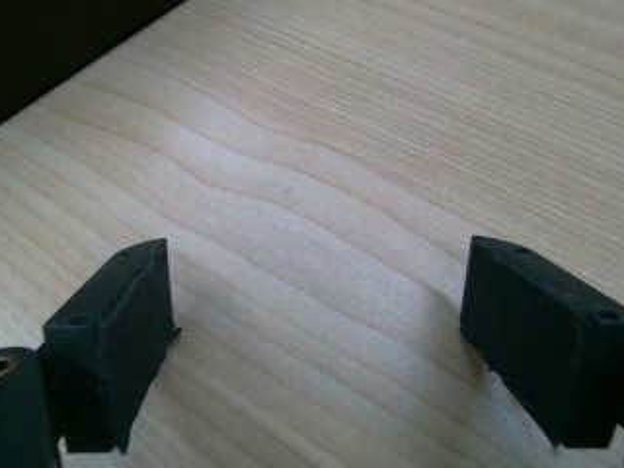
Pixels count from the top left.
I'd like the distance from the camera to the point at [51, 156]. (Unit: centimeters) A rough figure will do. Maybe 12 cm.
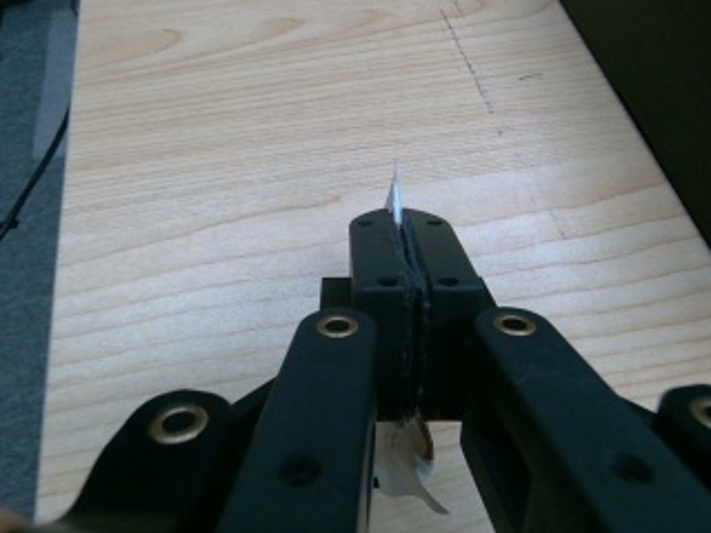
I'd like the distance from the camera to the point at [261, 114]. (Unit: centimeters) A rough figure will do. Maybe 18 cm.
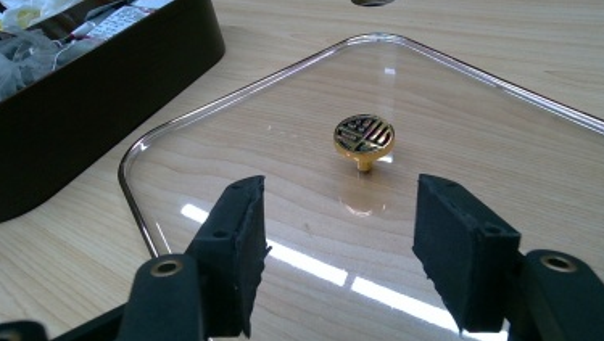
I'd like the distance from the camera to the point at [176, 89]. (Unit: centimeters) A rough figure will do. Maybe 29 cm.
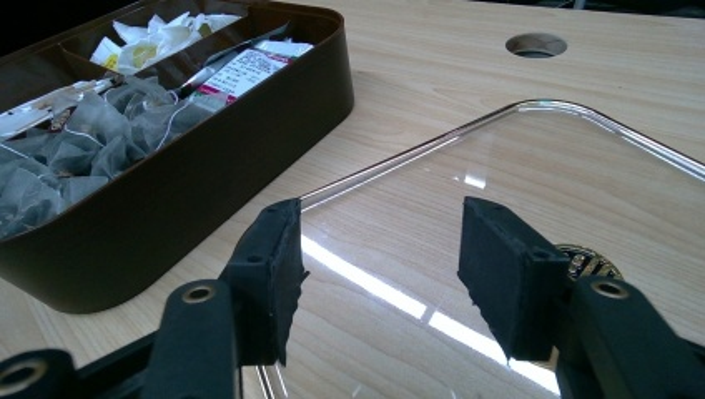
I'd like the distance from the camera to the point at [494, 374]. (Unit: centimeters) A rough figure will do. Maybe 14 cm.
